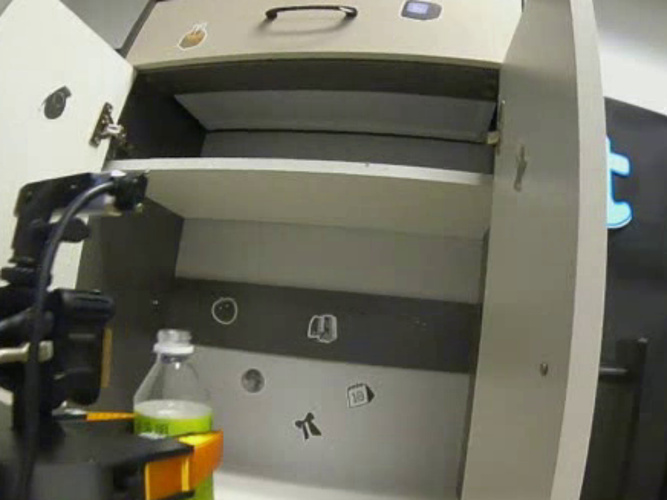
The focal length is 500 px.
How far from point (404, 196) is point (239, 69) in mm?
281

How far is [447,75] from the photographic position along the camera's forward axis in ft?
1.77

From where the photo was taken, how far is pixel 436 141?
0.77m

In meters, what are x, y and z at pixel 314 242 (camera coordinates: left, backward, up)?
(0.031, -0.779, 0.014)

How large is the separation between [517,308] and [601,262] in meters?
0.12

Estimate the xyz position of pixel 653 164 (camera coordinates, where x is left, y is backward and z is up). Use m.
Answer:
(-0.829, -1.087, 0.291)

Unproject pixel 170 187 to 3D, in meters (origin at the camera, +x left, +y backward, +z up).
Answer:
(0.217, -0.623, 0.098)

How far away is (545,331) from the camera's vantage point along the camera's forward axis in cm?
22.6

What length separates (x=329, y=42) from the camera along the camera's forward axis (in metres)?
0.53

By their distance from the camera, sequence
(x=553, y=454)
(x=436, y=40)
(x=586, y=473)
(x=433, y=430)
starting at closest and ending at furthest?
(x=553, y=454)
(x=436, y=40)
(x=433, y=430)
(x=586, y=473)

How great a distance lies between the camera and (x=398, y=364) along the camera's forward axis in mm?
718

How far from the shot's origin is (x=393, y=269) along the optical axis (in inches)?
29.60

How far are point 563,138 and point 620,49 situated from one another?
1.87 metres

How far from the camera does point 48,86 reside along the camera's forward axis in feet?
1.34

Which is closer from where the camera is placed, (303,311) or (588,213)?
(588,213)

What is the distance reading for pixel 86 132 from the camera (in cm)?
49.4

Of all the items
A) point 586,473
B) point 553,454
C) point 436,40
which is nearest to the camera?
point 553,454

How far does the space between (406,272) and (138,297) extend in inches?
16.01

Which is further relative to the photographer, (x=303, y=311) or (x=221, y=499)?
(x=303, y=311)

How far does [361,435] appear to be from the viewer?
2.296 ft

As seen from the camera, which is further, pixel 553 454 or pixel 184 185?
pixel 184 185

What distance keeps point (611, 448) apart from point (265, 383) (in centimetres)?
82.3

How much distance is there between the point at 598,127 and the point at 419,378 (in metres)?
0.58
